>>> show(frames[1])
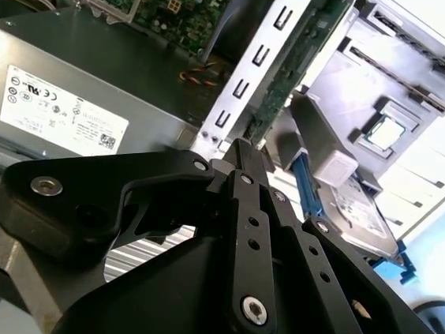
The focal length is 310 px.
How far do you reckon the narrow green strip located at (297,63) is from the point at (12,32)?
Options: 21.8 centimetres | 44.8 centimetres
21.8 centimetres

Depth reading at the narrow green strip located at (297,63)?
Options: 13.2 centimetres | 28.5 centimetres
28.5 centimetres

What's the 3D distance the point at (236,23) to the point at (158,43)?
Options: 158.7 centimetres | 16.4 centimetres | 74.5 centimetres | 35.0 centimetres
16.4 centimetres

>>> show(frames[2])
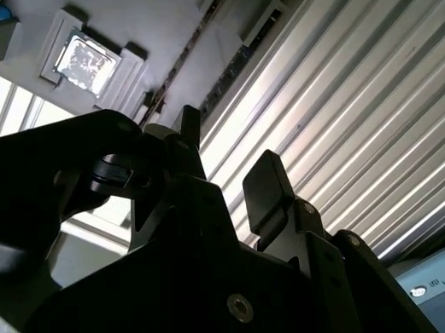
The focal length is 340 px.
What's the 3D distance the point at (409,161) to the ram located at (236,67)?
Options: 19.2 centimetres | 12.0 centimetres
19.2 centimetres

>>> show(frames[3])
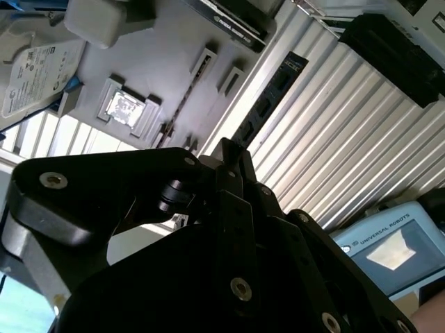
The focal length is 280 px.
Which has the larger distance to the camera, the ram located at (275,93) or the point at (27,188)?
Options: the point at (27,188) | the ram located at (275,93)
the ram located at (275,93)

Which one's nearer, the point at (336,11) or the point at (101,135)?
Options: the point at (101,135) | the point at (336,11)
the point at (336,11)

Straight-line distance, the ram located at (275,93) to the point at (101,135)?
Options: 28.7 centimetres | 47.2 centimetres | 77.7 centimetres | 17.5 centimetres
28.7 centimetres

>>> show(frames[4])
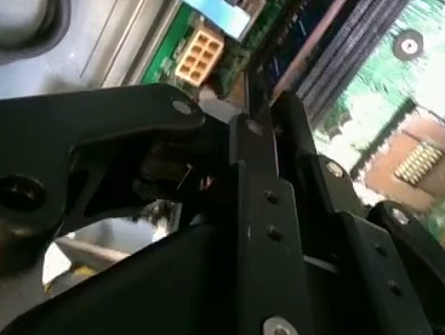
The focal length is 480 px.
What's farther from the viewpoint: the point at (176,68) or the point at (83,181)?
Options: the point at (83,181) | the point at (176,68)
the point at (176,68)

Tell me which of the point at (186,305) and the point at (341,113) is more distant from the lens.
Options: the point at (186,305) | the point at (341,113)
the point at (341,113)

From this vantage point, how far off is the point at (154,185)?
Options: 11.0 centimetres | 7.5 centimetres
11.0 centimetres

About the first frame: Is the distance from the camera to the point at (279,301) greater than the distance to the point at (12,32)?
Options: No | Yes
No

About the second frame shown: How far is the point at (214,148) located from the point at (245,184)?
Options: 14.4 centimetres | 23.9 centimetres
14.4 centimetres

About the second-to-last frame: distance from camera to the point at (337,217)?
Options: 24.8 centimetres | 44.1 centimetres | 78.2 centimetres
44.1 centimetres

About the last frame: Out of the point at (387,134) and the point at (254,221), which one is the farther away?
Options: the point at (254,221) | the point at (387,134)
the point at (387,134)

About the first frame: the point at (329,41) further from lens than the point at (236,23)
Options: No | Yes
Yes

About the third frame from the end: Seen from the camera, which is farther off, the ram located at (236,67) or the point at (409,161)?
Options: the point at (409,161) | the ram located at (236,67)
the point at (409,161)

